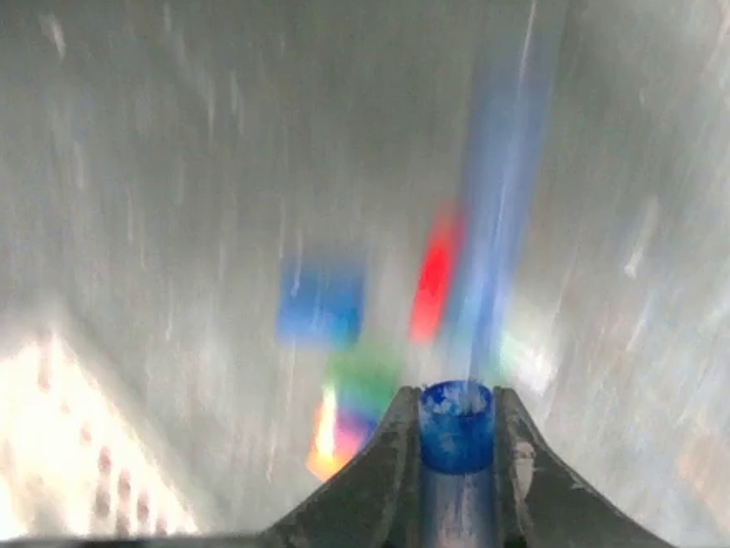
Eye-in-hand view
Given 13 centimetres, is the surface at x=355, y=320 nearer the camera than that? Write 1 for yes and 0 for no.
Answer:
0
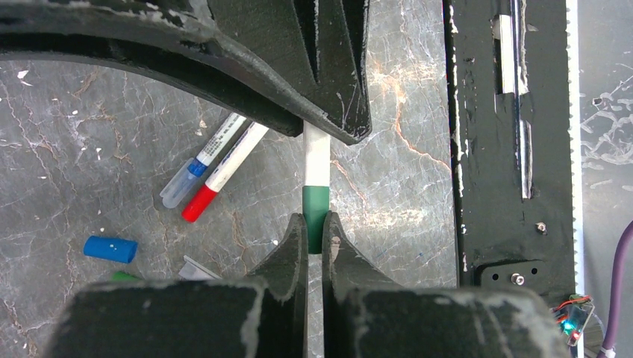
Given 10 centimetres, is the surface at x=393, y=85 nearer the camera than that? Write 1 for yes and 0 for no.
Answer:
0
